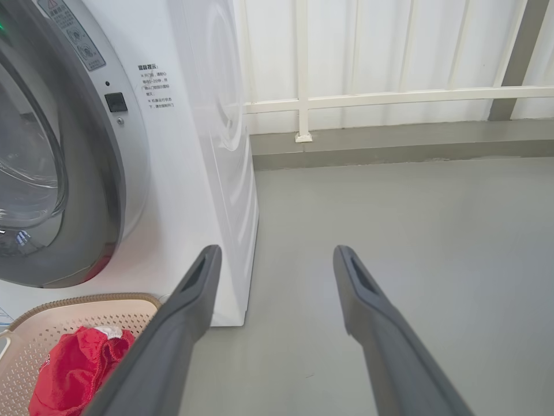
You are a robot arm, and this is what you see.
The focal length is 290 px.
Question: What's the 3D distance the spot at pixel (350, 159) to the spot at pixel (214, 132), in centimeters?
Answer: 75.6 centimeters

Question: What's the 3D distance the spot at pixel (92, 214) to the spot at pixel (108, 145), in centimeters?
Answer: 10.1 centimeters

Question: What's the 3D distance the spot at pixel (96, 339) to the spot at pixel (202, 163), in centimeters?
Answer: 31.9 centimeters

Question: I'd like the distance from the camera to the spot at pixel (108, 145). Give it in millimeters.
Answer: 295 millimeters

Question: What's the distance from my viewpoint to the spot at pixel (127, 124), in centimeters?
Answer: 33.4 centimeters

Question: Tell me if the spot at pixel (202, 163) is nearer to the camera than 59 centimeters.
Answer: yes

